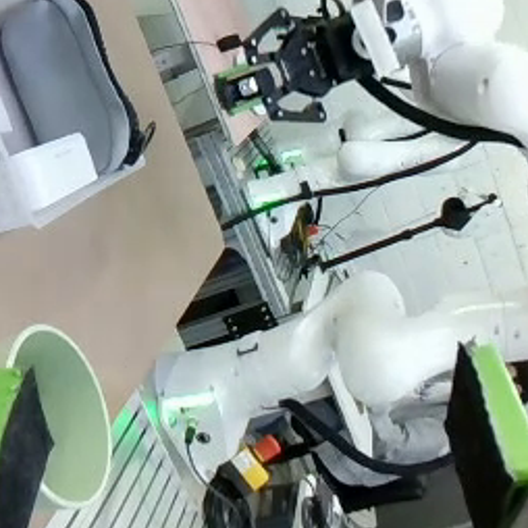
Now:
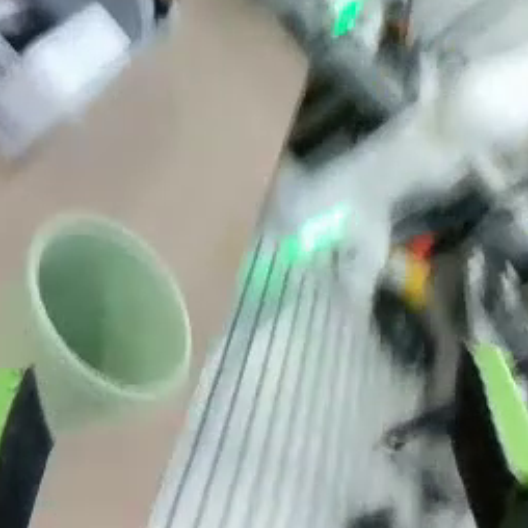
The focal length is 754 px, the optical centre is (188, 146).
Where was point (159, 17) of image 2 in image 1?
[127, 161]
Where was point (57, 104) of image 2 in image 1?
[24, 210]
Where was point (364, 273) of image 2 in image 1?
[211, 457]
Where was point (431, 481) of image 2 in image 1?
out of view
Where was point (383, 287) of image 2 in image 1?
[225, 476]
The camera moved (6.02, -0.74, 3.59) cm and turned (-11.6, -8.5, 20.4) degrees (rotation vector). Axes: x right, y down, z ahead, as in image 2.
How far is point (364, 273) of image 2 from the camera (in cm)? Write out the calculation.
Match in image 1: (211, 457)
Lens distortion: too large to triangulate
Depth by eye ≈ 109.6 cm
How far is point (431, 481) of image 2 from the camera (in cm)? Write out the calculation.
Match in image 1: out of view, so can't triangulate
Depth by eye ≈ 94.0 cm
